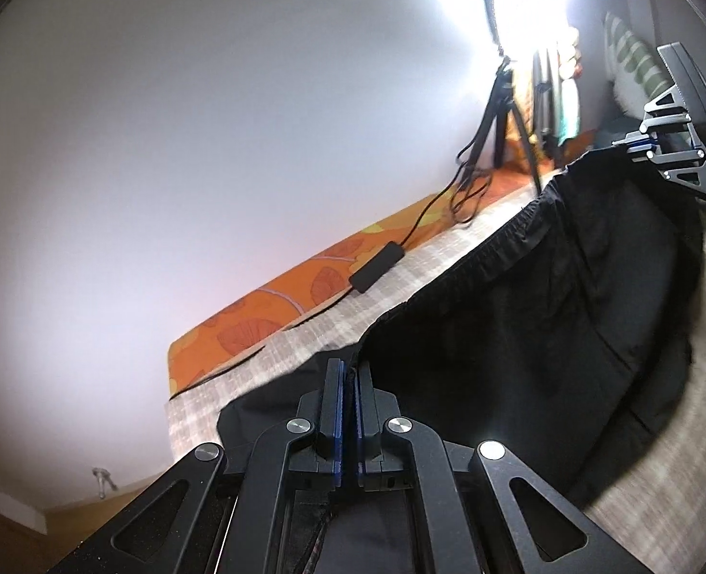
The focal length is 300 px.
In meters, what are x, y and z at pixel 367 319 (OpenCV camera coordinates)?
(0.014, 0.029, 0.267)

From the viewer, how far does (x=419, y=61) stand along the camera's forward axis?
10.42 inches

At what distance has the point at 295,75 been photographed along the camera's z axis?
8.93 inches

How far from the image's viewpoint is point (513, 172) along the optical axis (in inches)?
15.58

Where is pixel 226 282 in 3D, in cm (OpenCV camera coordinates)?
(-14.8, -0.6, 32.6)

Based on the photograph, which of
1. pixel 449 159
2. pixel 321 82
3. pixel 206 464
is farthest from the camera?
pixel 449 159

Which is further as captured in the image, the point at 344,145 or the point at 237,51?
the point at 344,145

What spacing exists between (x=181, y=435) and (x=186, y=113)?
0.990 ft

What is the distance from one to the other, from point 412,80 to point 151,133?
0.283 metres

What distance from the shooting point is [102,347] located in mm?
272

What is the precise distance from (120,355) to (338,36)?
453 mm

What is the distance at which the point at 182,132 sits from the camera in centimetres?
20.9

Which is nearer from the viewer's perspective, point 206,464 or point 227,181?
point 206,464

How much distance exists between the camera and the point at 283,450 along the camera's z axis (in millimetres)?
65

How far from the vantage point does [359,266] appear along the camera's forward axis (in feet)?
1.083

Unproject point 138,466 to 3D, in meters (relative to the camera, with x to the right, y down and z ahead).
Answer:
(-0.453, 0.380, 0.415)

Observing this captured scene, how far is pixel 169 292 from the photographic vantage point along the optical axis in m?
0.293

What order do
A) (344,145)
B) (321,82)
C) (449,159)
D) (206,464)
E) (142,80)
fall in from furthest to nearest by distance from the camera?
(449,159), (344,145), (321,82), (142,80), (206,464)

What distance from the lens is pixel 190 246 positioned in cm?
27.9

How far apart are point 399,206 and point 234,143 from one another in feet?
0.740

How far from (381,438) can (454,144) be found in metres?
0.394

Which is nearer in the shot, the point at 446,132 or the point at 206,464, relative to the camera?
the point at 206,464

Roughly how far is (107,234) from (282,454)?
0.956ft
